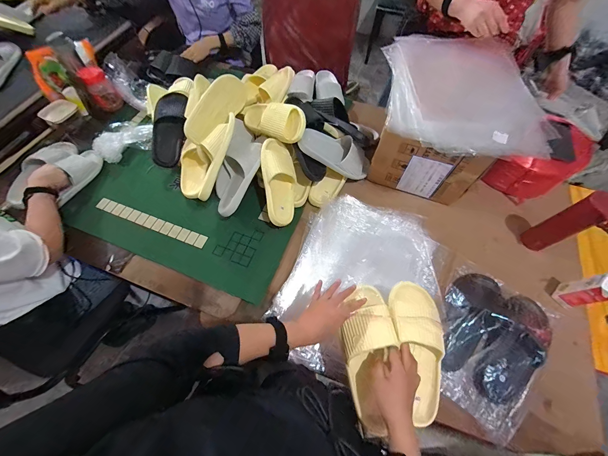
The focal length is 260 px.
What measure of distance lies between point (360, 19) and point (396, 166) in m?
1.938

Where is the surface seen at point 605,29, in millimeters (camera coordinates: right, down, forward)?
(1701, -1120, 1451)

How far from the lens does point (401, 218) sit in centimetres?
76.8

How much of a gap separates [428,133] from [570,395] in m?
0.673

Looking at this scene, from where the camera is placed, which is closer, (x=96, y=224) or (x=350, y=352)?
(x=350, y=352)

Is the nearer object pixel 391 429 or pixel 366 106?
pixel 391 429

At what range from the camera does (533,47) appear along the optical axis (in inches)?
34.78

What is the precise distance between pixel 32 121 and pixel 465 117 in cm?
136.2

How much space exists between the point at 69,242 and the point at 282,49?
1202mm

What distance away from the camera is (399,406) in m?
0.424

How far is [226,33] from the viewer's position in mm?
1089

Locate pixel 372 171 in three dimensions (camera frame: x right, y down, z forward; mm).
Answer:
(211, -174, 791)

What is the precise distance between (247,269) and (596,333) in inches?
36.54

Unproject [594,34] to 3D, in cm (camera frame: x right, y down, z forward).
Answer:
(167.0, -111.3, 148.2)

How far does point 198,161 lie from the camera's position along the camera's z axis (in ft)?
2.733

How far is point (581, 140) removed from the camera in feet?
2.390

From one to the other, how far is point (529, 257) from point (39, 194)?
139.0 centimetres

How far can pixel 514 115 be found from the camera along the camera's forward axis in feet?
2.048

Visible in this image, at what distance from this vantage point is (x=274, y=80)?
79.5 cm

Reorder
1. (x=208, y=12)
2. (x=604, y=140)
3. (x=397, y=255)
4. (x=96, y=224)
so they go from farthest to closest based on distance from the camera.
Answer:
(x=208, y=12)
(x=604, y=140)
(x=96, y=224)
(x=397, y=255)

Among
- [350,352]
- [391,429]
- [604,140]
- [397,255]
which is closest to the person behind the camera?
[391,429]

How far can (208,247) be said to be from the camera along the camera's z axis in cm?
74.8

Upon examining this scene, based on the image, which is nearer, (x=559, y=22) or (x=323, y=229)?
(x=323, y=229)
